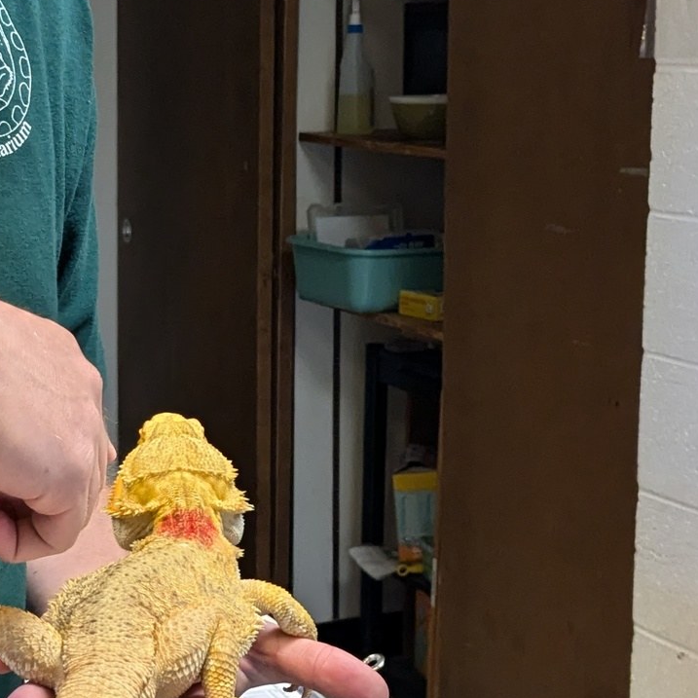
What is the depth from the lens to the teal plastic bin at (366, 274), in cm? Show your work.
Edge pixels: (294, 274), (442, 275)
Real size across the view ≈ 37.8 cm
Size in the image = √((442 - 294)² + (275 - 274)²) = 148 px
Focal length ≈ 1710 px
Distance = focal length · real size / size in the image = 1710 · 37.8 / 148 = 436.7 cm
